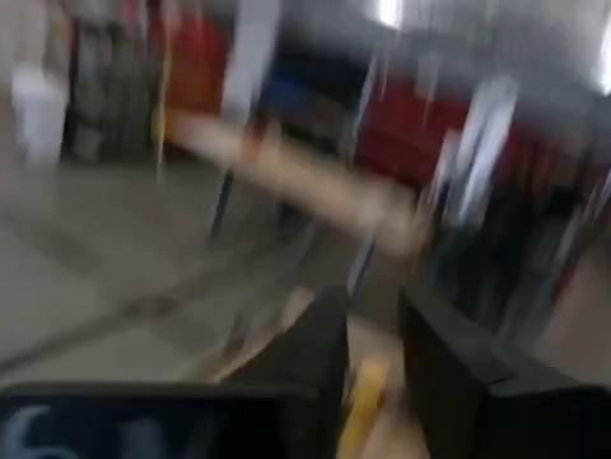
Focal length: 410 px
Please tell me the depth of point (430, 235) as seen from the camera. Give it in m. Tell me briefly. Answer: Roughly 2.68 m.
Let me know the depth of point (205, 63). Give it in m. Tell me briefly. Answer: Maybe 4.34 m.
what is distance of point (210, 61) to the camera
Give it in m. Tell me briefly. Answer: About 4.32 m from the camera.
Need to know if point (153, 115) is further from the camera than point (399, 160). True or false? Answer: true
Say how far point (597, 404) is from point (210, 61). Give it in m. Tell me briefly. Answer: About 4.73 m apart.
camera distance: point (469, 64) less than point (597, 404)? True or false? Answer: false
